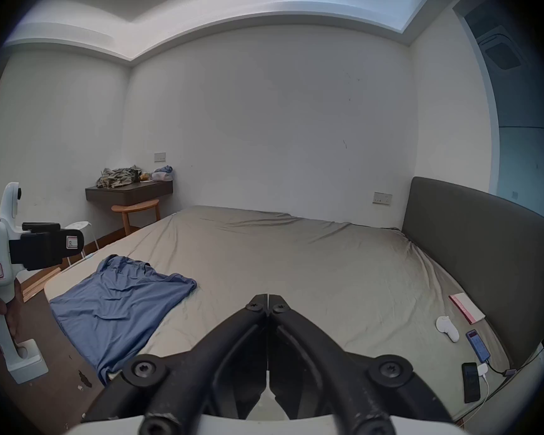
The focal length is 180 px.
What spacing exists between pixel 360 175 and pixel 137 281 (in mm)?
1592

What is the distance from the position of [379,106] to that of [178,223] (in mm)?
1840

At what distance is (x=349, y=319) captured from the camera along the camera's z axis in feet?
1.592

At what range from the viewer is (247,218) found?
1.373 m

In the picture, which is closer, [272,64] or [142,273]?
[142,273]

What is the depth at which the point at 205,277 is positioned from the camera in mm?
657

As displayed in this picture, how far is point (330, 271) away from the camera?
758mm

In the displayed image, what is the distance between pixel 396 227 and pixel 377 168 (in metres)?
0.557

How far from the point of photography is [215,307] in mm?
509

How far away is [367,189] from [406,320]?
112.6cm

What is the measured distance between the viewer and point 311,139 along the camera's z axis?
132.3cm

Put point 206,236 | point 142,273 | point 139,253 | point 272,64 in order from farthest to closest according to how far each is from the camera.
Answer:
1. point 272,64
2. point 206,236
3. point 139,253
4. point 142,273

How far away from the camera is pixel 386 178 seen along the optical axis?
1284 millimetres

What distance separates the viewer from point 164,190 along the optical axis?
1.546 meters

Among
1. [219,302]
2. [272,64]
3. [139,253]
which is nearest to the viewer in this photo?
[219,302]

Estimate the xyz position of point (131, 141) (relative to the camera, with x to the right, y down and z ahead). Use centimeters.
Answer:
(-172.1, -94.8, 163.2)

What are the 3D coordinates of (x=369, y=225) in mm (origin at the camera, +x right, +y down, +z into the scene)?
(853, 70, 1422)

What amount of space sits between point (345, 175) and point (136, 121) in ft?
7.789

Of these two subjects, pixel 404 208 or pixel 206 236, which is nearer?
pixel 206 236

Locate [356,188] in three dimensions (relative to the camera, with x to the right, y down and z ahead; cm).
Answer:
(69.6, -23.9, 136.1)

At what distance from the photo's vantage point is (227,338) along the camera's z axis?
0.064 m

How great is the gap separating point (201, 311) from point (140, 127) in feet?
7.203

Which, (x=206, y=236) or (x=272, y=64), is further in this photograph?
(x=272, y=64)
